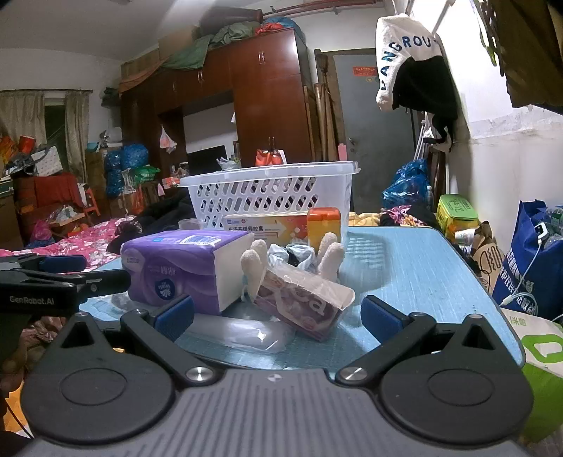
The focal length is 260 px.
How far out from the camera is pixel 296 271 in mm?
201

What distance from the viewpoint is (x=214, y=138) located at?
10.774 ft

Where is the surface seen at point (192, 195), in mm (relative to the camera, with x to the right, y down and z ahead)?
(-141, -64, 413)

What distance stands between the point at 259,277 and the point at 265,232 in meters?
0.143

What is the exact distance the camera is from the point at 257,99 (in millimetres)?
2473

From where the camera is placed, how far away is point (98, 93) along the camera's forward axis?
2.928 metres

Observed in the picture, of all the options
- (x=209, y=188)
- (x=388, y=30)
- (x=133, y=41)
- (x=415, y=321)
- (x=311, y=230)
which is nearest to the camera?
(x=415, y=321)

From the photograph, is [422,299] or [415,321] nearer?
[415,321]

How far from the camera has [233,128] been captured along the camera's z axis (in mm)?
3158

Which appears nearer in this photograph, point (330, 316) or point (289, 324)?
point (330, 316)

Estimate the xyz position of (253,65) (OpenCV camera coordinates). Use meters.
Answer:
(-0.269, -1.792, 2.356)

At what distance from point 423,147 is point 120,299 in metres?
1.991

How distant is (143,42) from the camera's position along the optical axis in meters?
2.793

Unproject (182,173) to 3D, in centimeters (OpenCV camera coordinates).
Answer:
(-124.6, -79.9, 318.4)

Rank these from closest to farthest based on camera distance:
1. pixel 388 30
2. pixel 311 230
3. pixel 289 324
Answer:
pixel 289 324 → pixel 311 230 → pixel 388 30

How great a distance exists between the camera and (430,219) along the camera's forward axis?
3.700 ft

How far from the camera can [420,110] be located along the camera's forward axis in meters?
1.129

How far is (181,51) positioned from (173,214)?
244.4 centimetres

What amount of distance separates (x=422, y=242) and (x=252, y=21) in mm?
3145

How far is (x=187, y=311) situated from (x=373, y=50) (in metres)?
3.263

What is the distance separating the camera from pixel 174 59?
2538 millimetres

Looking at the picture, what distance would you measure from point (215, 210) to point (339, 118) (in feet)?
8.675

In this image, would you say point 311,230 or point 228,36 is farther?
point 228,36
